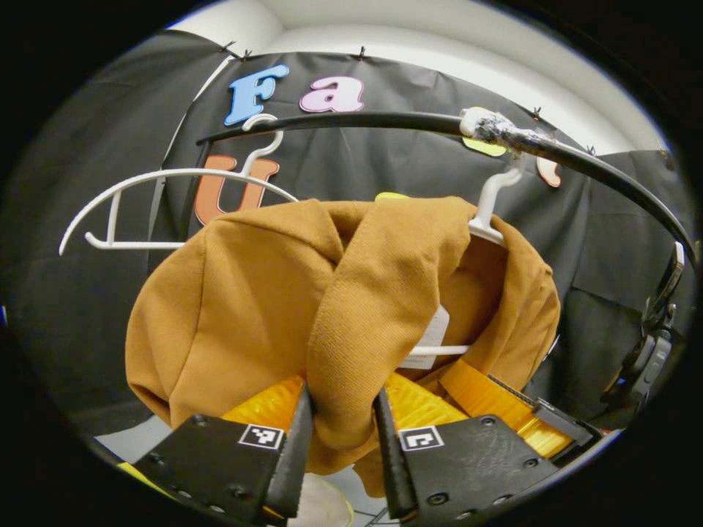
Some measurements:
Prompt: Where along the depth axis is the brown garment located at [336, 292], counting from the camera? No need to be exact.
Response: I'd say 0.09m.

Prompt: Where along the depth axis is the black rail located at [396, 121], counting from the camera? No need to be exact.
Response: I'd say 0.13m.

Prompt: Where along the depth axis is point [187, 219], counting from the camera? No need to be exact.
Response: I'd say 0.31m.

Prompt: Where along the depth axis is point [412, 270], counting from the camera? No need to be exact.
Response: I'd say 0.09m.

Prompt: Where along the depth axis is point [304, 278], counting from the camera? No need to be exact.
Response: I'd say 0.10m.

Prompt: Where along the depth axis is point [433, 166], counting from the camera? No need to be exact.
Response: I'd say 0.59m.

